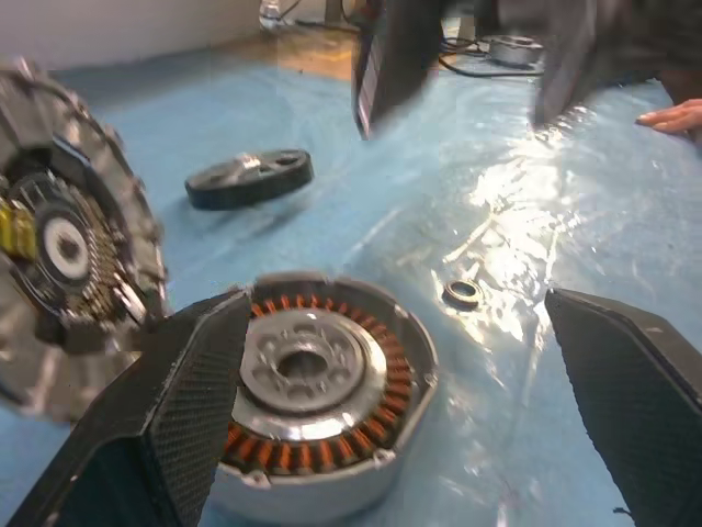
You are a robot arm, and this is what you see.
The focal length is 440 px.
- How much further away from here is the spoked rotor at x=247, y=179 than pixel x=87, y=354 (cm)? Tell me briefly.
- About 15.4 centimeters.
- Guess how far pixel x=623, y=237 is from the lens. Report lengths in cm. Tell me briefly.
- Roughly 27.3 centimeters.
- What's the range from the camera to pixel x=297, y=32 (cm)? Tell me briefly.
- 84.1 centimeters, roughly.
- Distance of the spoked rotor at x=247, y=179 relative to pixel x=42, y=217 (cm)? Tell me briefly.
- Close to 16.1 centimeters.
- What's the depth of pixel x=60, y=219 in this frame (cm)? Answer in a sentence.
- It's about 10.6 centimeters away.
- So how far away from us is pixel x=600, y=381 in this picture (cm)? Tell me briefly.
- Estimated at 7.8 centimeters.
- What's the camera's distance to pixel x=42, y=217 (cm)? Tell me briefly.
- 9.9 centimeters, roughly.
